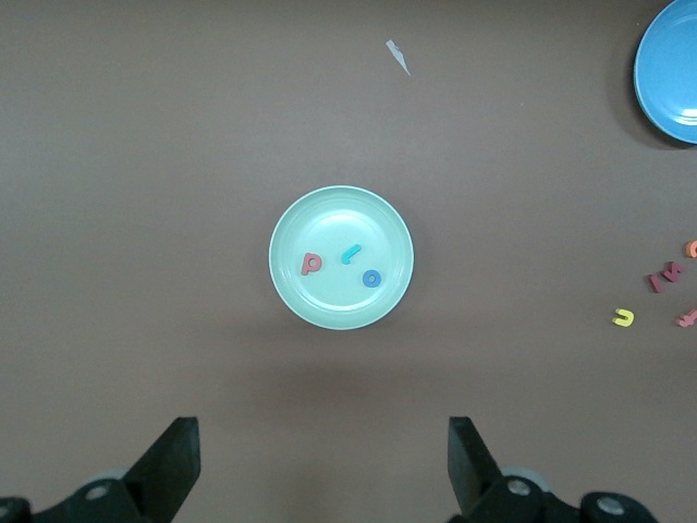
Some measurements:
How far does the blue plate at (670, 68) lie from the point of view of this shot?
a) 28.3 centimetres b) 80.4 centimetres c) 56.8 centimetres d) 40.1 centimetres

c) 56.8 centimetres

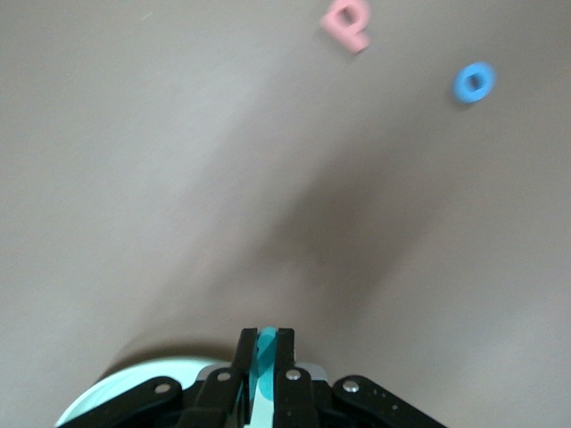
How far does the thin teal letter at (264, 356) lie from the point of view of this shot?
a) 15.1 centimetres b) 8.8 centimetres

a) 15.1 centimetres

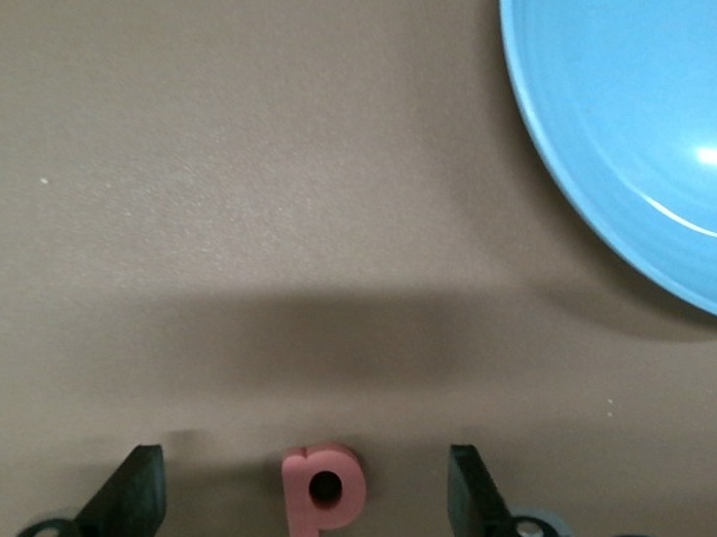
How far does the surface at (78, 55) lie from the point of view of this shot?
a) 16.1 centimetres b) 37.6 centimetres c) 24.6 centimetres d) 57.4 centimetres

a) 16.1 centimetres

